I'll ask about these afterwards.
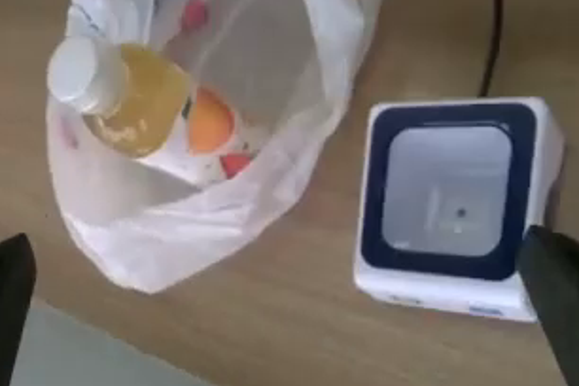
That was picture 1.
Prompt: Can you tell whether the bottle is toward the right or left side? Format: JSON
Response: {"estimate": "left"}

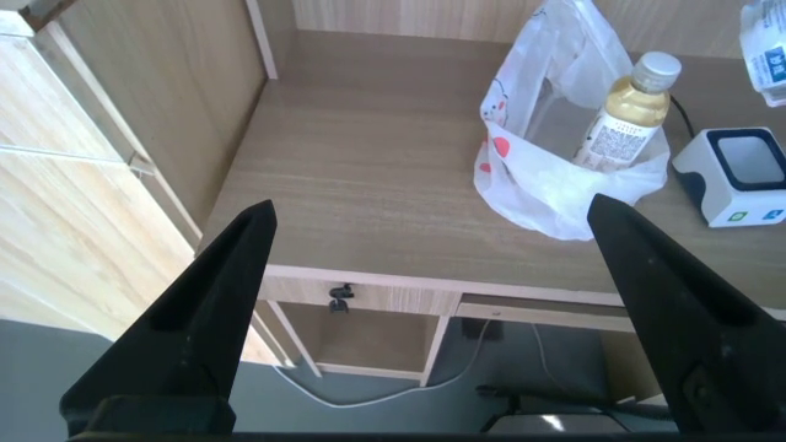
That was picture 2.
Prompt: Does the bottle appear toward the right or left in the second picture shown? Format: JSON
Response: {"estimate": "right"}

